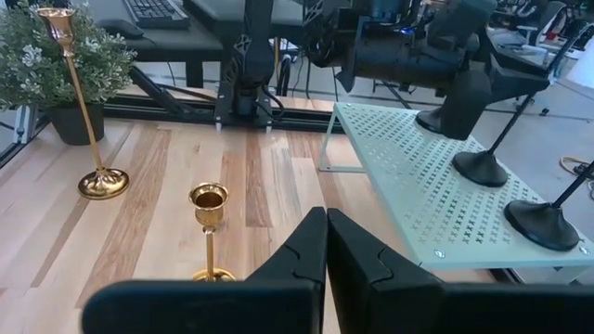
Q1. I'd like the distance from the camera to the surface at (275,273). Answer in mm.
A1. 61mm.

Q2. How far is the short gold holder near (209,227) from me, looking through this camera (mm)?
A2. 272mm.

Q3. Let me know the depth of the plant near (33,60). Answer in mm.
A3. 399mm.

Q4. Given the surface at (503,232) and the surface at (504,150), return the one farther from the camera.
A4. The surface at (504,150).

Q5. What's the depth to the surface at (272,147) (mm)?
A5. 610mm.

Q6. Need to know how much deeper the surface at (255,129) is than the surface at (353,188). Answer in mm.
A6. 109mm.

